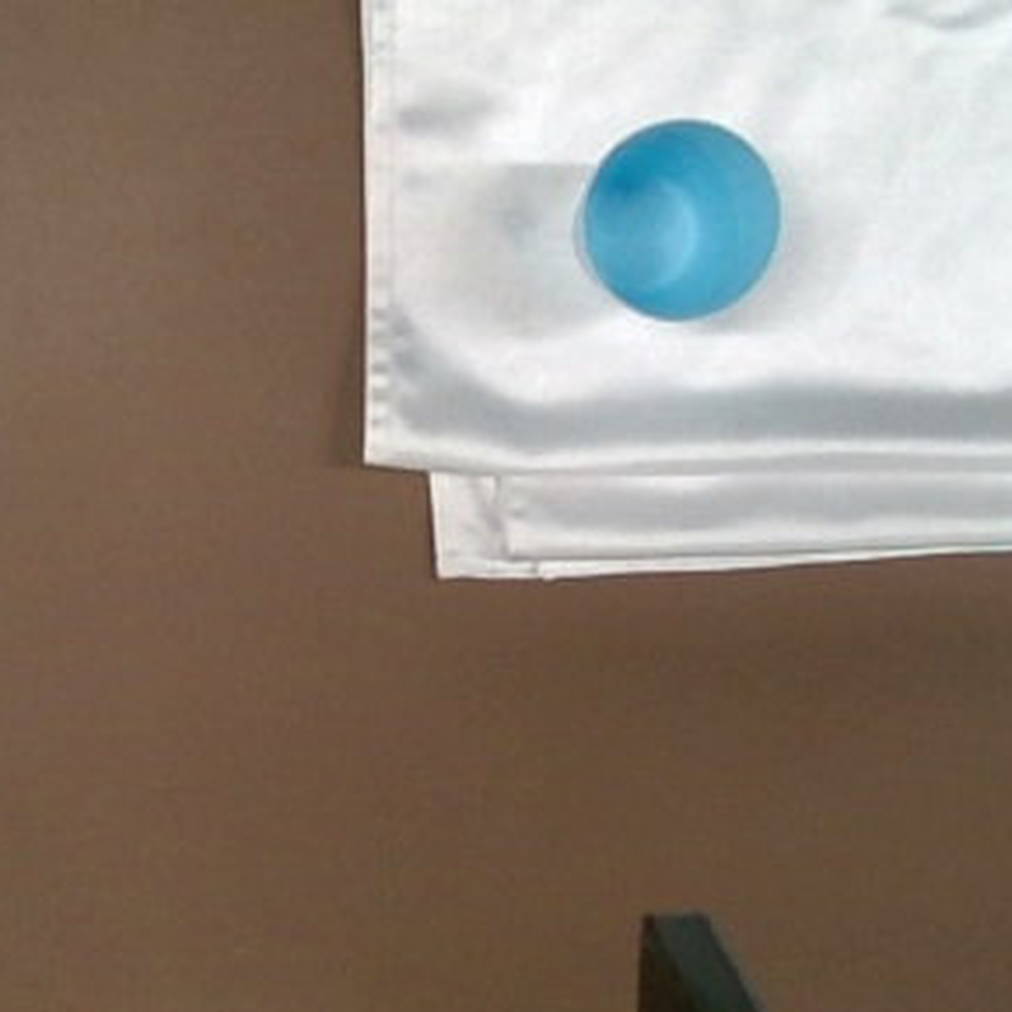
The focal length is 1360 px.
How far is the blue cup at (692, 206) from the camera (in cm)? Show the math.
Real span ≈ 7.9 cm
Edge pixels: (611, 288), (752, 147)
Span in pixels = √((752 - 611)² + (288 - 147)²) = 199 px
Distance = focal length × real span / span in pixels = 1360 × 7.9 / 199 = 54.0 cm
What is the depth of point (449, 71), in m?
0.586
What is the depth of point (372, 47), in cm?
58.6
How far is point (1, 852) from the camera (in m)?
0.627
